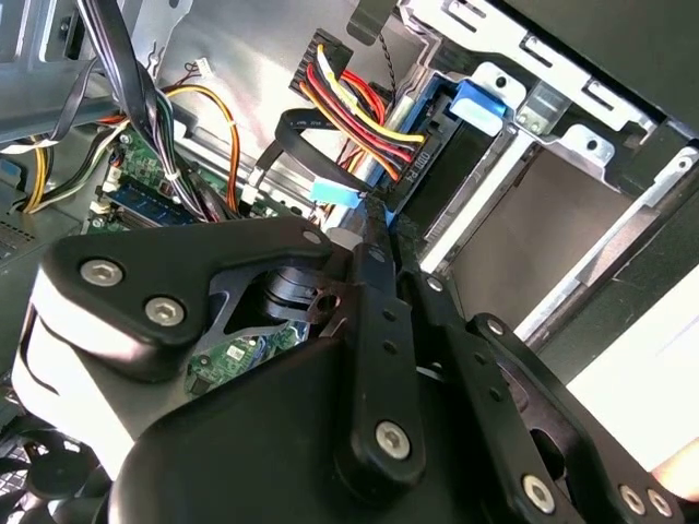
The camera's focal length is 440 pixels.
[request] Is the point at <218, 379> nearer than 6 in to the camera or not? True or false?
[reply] False
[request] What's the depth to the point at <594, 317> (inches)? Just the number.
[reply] 5.7
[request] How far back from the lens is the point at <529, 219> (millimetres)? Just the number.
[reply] 240
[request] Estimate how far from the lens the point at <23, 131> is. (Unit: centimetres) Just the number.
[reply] 20.1
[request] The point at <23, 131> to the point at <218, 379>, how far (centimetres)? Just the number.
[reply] 24.6
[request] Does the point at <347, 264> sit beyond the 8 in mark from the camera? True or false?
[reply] False
